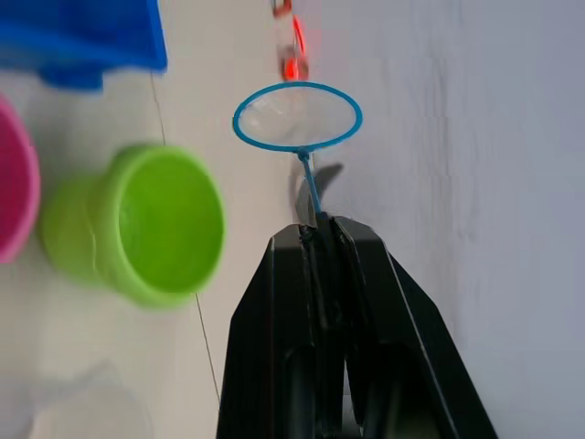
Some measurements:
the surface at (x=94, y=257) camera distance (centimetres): 19.7
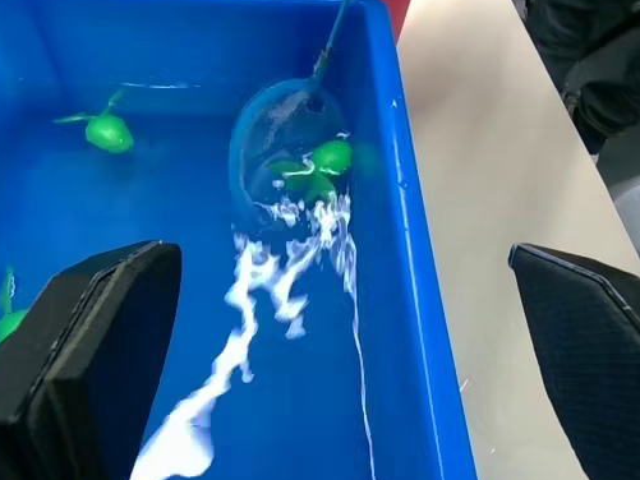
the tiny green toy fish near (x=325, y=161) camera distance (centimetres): 20.4
